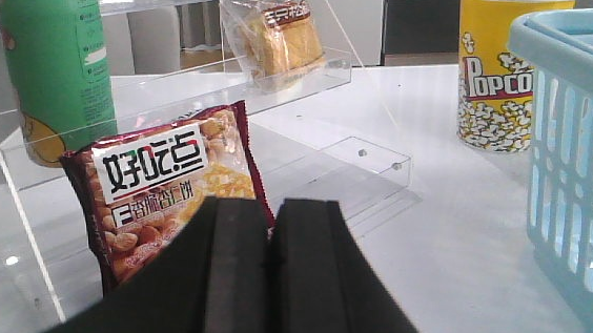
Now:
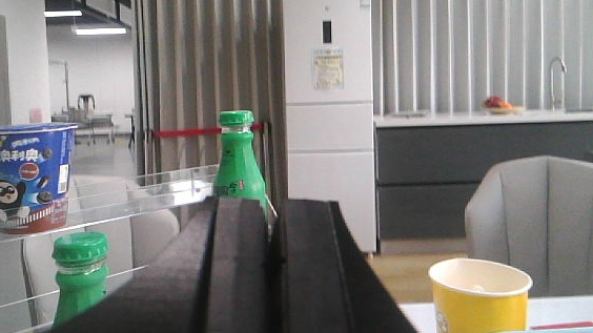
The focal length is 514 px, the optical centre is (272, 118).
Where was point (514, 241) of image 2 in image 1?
hidden
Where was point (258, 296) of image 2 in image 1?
on the gripper
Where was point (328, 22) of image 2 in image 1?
out of view
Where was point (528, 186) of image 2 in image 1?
out of view
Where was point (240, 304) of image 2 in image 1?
on the gripper
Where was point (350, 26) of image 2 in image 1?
out of view
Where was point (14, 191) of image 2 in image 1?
out of view
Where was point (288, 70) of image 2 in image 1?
out of view
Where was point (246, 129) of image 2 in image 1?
out of view
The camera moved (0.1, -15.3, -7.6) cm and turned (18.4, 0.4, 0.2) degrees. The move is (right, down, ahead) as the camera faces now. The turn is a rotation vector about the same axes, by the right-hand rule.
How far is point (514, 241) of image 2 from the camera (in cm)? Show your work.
Same point in image 1: hidden, so can't triangulate
Depth by eye: about 167.0 cm
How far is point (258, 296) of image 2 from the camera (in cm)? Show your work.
Same point in image 1: it moves with the camera, so can't triangulate
Depth by eye: about 8.2 cm
